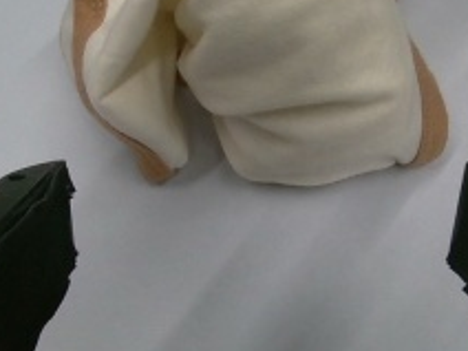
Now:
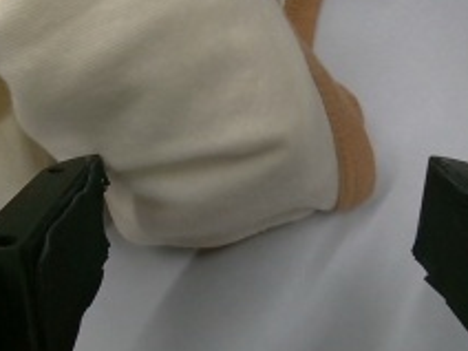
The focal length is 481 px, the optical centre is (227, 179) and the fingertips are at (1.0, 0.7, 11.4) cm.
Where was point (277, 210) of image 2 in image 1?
[372, 156]
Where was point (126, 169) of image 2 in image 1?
[272, 108]
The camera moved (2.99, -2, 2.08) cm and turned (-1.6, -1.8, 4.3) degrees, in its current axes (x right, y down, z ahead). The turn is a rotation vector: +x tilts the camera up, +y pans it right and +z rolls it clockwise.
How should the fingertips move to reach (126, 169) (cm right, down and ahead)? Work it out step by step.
Match in image 1: (272, 108)
Lens distortion: small
Without the rotation = (272, 108) rotated by (1.6, 1.8, -4.3) degrees = (282, 90)
Shift in x = 282 - 126 = 156 px
Pixels from centre = 282 - 227 = 55 px
Depth = (focal length · move right - pixels from centre · move ahead) / shift = (481 · 2.99 - 55 · 2.08) / 156 = (1438.19 - 114.4) / 156 = 1323.79 / 156 = 8.5 cm
Right of the camera = (x - centre x) · depth / focal length = (126 - 227) · 8.5 / 481 = -1.8 cm
Down from the camera = (y - centre y) · depth / focal length = (169 - 179) · 8.5 / 481 = -0.2 cm
From the fingertips = (right, down, depth) - fingertips = (-1.8, -0.2, 8.5) - (1.0, 0.7, 11.4) = (-2.8, -0.9, -2.9) cm
Between the fingers? maybe
